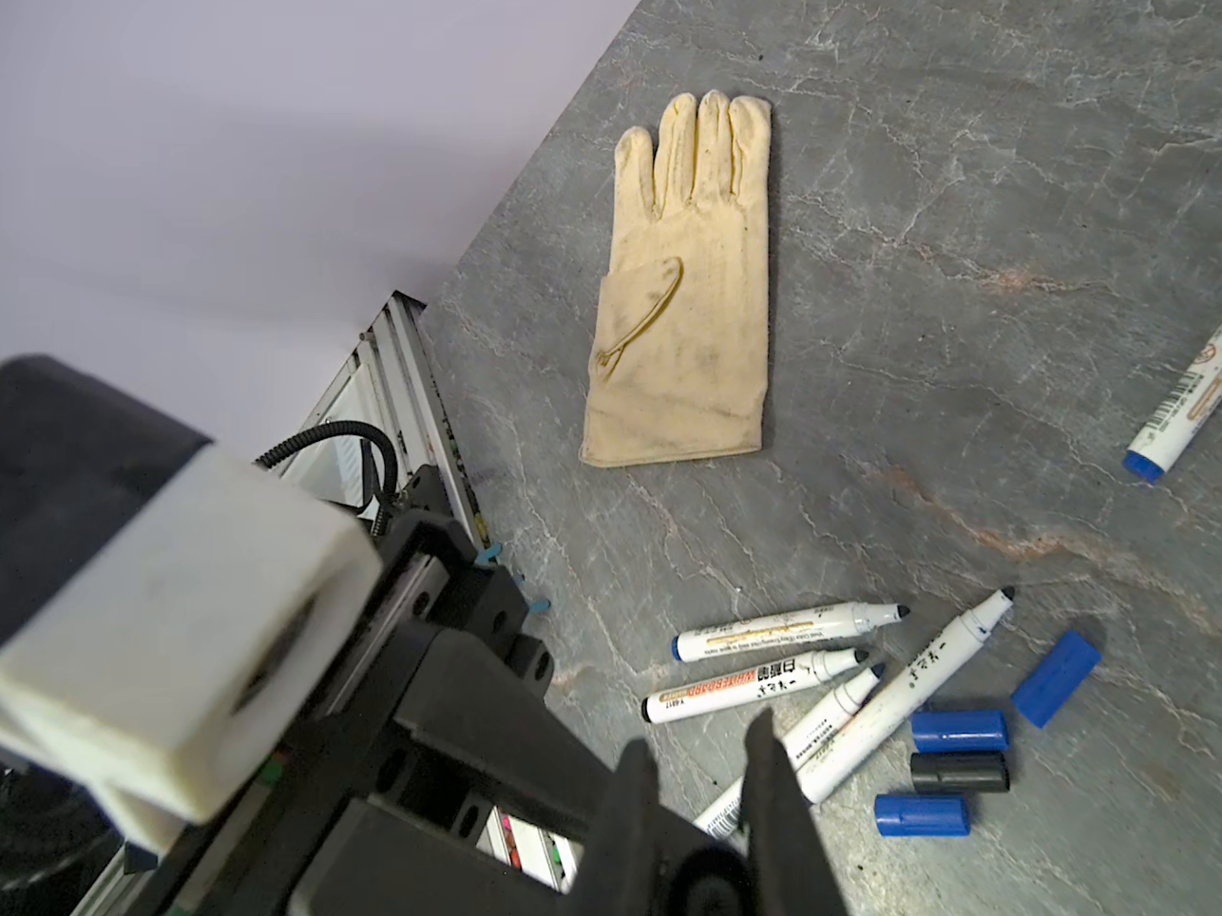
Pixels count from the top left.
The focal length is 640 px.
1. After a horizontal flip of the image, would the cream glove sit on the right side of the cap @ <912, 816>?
yes
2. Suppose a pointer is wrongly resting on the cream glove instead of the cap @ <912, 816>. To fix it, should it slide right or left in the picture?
right
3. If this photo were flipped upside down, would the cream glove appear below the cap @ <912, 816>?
yes
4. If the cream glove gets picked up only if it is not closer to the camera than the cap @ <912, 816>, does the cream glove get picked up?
yes
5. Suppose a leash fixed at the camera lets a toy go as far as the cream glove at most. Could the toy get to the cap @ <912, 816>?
yes
